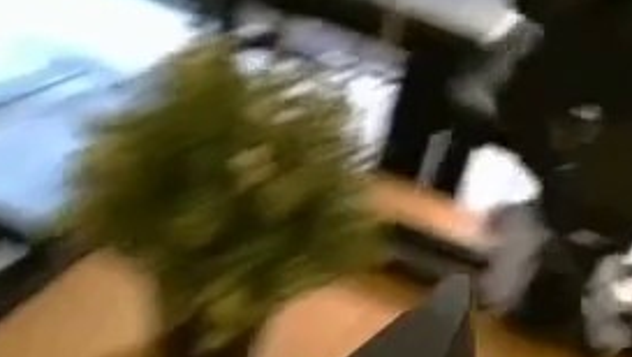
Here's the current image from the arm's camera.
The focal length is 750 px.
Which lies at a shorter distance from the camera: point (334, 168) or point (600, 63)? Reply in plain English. Should be point (600, 63).
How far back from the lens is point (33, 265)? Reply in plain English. 22.4 inches, roughly.
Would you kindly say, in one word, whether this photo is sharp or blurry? Blurry
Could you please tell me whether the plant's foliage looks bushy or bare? It looks bushy.
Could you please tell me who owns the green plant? I'm sorry, but the photo can't show who owns the plant.
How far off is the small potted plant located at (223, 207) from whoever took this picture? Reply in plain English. The camera is 16.2 inches from the small potted plant located at (223, 207).
